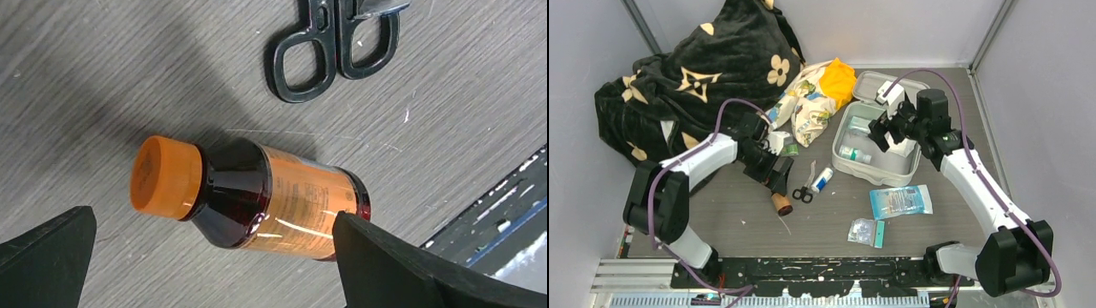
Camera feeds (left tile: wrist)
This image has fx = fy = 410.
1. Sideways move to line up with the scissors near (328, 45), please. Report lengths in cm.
right: 4.8 centimetres
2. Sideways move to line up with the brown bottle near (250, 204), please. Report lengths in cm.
right: 1.4 centimetres
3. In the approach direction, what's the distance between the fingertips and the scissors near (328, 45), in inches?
2.6 inches
